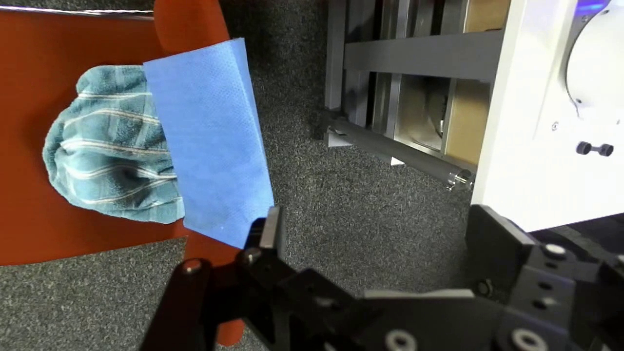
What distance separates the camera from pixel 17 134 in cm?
56.0

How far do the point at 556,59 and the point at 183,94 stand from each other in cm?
53.2

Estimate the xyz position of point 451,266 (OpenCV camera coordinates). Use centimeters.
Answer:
(74.0, 47.2, 171.3)

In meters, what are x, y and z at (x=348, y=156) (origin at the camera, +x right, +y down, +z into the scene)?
(0.161, -0.073, 1.301)

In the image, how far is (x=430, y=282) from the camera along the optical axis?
1700 millimetres

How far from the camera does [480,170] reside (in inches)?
21.55

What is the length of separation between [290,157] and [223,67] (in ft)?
2.90

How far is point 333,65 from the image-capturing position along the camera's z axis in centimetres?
108.1

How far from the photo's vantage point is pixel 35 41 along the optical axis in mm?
531

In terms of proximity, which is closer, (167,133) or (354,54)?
(167,133)

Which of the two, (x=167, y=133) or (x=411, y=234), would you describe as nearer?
(x=167, y=133)

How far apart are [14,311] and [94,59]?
39.36 inches

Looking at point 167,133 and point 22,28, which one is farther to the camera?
point 22,28

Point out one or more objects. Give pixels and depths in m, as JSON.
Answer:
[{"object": "blue cloth", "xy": [209, 142], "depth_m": 0.421}, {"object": "pale-striped teal towel", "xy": [111, 161], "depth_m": 0.573}]

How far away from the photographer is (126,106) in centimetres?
56.7

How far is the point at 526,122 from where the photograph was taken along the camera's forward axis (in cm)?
52.0

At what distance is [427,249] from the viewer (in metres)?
1.62

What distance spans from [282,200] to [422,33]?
2.379 feet
